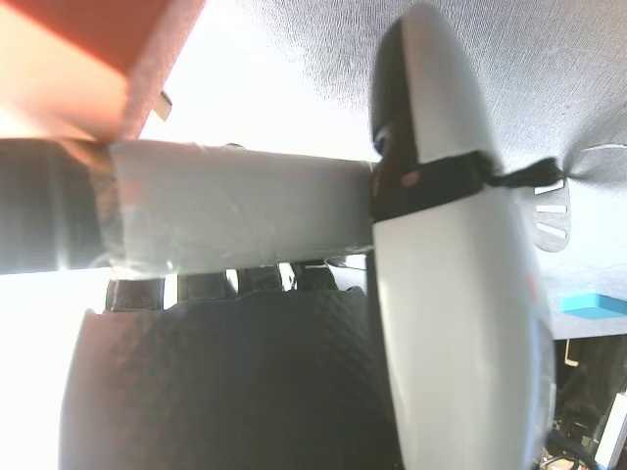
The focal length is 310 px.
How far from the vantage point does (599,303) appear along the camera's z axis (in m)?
0.307
